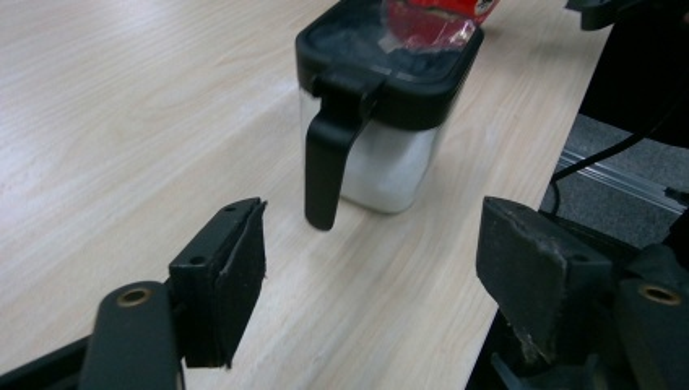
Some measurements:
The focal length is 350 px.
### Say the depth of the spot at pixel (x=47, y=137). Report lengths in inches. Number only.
8.8

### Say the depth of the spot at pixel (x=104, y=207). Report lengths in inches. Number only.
7.7

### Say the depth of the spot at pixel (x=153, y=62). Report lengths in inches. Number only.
11.1

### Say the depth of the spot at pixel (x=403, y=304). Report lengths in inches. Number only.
6.8

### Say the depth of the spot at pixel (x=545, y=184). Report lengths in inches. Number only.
8.9

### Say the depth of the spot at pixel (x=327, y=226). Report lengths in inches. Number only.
6.8

